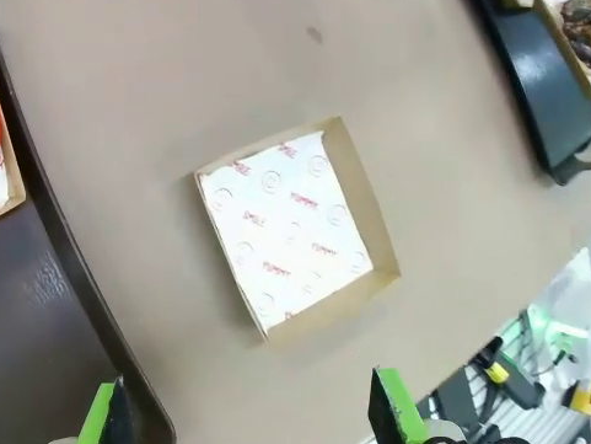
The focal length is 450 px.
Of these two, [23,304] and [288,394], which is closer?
[23,304]

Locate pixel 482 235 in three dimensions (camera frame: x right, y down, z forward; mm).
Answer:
(199, 13, 447)

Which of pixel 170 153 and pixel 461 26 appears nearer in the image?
pixel 170 153

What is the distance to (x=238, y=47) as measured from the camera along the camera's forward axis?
0.348m

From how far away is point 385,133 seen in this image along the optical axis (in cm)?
40.0

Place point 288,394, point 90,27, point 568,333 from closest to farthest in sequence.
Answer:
point 90,27 → point 288,394 → point 568,333

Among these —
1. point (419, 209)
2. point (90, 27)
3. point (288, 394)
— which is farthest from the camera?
point (419, 209)

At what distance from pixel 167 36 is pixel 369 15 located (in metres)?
0.197

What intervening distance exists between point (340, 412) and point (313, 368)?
5.4 cm

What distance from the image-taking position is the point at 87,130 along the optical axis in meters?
0.299

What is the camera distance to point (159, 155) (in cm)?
32.0

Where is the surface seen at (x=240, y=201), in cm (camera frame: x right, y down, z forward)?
(-4.2, -1.6, 34.1)

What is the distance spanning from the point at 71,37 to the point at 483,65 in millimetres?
424

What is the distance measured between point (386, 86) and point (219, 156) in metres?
0.178

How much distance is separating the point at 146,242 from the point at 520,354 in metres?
0.627

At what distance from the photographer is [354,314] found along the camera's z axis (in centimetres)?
38.0

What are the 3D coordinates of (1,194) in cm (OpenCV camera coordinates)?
(-19.0, -2.0, 24.6)

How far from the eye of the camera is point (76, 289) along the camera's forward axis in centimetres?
28.6

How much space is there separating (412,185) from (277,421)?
24.5cm

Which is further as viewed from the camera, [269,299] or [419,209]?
[419,209]

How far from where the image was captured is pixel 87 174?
29.8 cm

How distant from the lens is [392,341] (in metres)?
0.396

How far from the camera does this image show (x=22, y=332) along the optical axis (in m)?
0.269
